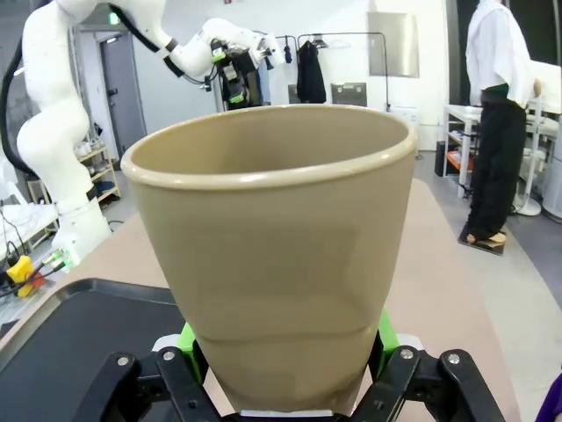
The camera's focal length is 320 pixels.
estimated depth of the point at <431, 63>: 3164 millimetres.
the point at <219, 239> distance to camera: 60 millimetres.
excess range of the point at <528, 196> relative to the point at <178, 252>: 1953 millimetres.
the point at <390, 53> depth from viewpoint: 3185 millimetres.
